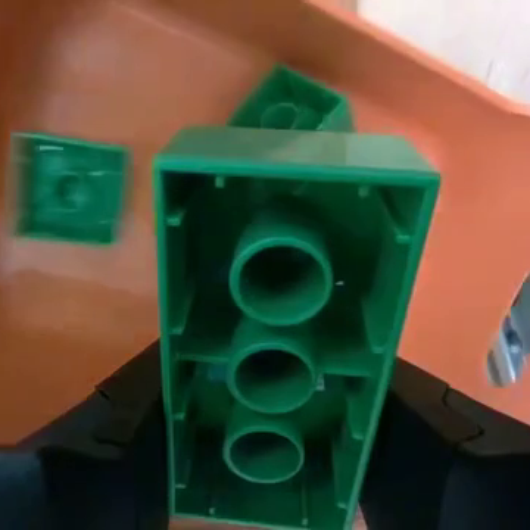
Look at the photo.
(1) If I put my fingers on the left side of the green brick at pixel column 295, row 103, from the camera's view, are they between the green brick at pixel column 295, row 103 and the green block at pixel column 72, row 170?
Solution: Yes
(2) Moving the green block at pixel column 72, row 170 the greatest distance sideways to touch a side border, which border, left or right, would it touch?
Solution: Right
